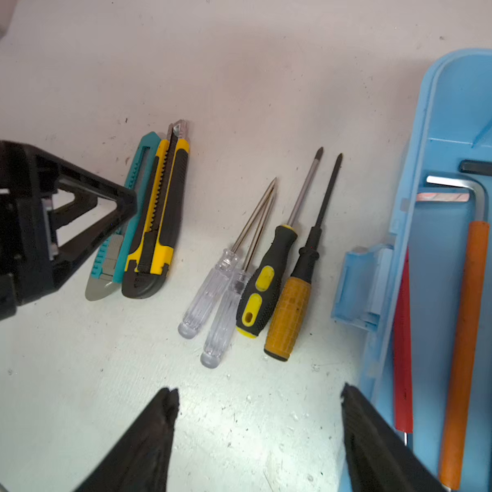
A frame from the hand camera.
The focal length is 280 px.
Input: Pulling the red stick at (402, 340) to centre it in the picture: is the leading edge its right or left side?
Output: Left
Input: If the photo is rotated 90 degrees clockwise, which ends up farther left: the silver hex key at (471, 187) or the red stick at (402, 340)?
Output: The red stick
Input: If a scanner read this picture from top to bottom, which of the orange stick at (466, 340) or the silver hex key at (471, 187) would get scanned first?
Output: The silver hex key
